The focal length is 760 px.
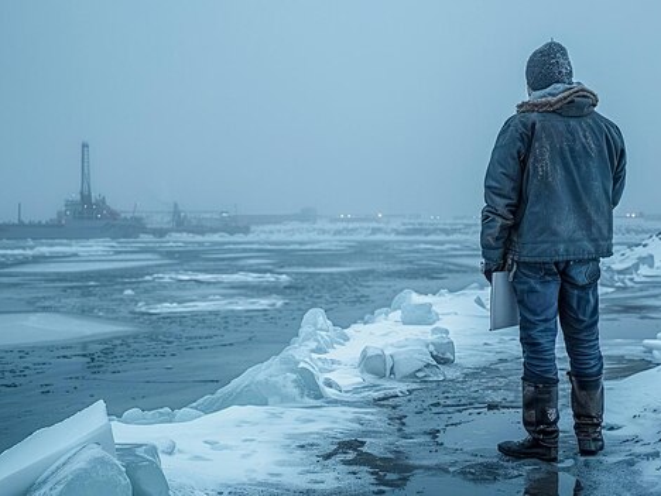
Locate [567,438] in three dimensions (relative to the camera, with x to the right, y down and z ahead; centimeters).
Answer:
(114, 92, 367)

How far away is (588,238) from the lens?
11.0 feet

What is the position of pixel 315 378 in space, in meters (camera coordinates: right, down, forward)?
(-0.10, 0.84, 4.89)

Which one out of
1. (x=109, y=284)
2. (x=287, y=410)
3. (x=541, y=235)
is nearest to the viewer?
(x=541, y=235)

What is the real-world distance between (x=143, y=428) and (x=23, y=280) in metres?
19.5

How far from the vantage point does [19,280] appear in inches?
860

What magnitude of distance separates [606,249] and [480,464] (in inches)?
43.5

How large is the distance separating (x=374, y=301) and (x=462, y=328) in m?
6.03

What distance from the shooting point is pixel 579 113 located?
334 cm

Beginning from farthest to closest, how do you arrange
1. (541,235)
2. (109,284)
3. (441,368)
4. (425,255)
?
(425,255) → (109,284) → (441,368) → (541,235)

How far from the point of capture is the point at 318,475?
10.4 ft

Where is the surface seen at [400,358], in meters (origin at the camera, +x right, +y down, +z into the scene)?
(0.51, 0.80, 5.53)

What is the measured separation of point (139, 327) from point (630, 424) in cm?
828

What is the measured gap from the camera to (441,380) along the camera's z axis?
529 cm

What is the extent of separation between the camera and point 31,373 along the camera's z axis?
738cm

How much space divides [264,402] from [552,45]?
2.69m

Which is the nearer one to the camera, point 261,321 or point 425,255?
point 261,321

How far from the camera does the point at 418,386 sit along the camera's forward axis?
5.12 metres

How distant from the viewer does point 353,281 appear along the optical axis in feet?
62.8

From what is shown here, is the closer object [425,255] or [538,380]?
[538,380]

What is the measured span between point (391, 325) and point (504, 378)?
11.3ft

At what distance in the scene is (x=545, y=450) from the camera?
3302 mm

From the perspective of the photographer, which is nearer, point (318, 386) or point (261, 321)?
point (318, 386)
